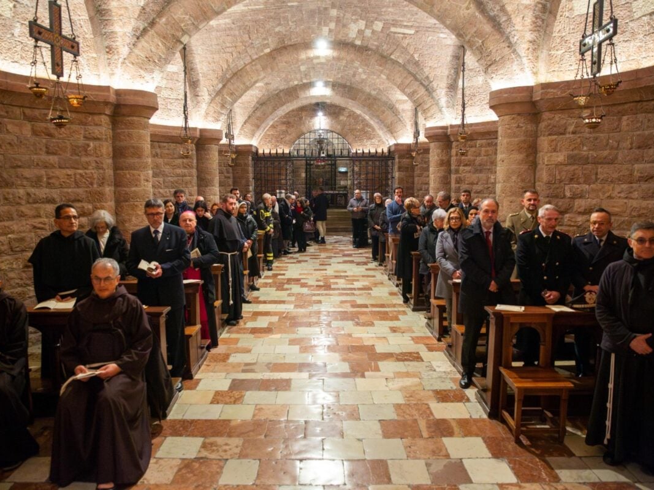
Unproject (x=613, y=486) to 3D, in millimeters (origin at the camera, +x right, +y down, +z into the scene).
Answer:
(1879, 1583, 3294)

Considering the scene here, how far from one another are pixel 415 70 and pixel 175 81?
563cm

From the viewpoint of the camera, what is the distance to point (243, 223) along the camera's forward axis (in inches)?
320

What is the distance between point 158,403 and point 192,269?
1.90 m

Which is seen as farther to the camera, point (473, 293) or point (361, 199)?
point (361, 199)

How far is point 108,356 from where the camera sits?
135 inches

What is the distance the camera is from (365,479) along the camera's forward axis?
3391mm

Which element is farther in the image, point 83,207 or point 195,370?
point 83,207

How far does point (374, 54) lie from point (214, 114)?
14.8 feet

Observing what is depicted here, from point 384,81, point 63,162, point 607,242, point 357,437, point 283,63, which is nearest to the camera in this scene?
point 357,437

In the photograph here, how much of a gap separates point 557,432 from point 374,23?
31.3 ft

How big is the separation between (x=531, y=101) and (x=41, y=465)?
7.14m

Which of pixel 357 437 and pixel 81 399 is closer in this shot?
pixel 81 399

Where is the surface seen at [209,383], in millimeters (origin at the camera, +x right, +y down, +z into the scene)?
(-1184, 1398, 5047)

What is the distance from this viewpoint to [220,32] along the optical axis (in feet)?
36.6

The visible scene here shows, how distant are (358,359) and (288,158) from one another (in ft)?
39.7

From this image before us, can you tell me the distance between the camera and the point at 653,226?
3.41 metres

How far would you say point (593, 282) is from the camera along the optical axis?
4.77 metres

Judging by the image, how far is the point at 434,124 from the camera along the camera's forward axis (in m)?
13.0

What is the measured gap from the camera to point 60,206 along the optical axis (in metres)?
4.67

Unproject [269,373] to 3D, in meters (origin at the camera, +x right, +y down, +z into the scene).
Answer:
(-0.61, 1.37, 5.32)

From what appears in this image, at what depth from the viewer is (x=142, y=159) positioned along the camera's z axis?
24.1 feet

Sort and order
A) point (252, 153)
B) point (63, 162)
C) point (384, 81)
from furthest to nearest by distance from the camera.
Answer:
1. point (252, 153)
2. point (384, 81)
3. point (63, 162)
